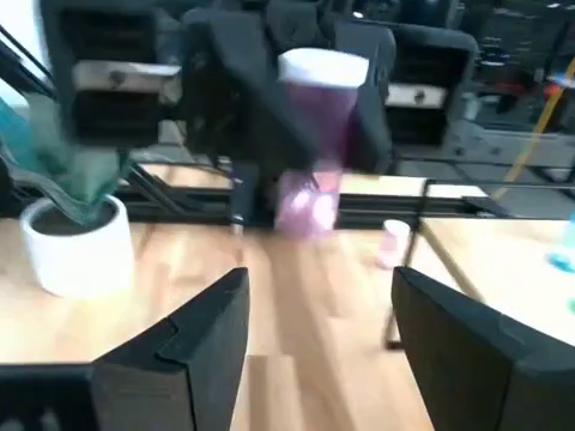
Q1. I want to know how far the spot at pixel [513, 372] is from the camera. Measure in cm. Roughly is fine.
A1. About 6 cm from the camera.

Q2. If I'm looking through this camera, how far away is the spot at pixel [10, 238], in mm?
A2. The spot at pixel [10, 238] sits about 475 mm away.

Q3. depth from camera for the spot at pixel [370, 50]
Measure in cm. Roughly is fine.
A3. The depth is 17 cm.

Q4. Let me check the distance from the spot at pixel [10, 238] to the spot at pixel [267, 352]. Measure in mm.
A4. My estimate is 353 mm.

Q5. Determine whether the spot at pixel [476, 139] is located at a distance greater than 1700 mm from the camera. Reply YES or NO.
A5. YES.

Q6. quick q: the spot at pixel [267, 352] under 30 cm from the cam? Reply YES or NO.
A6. NO.

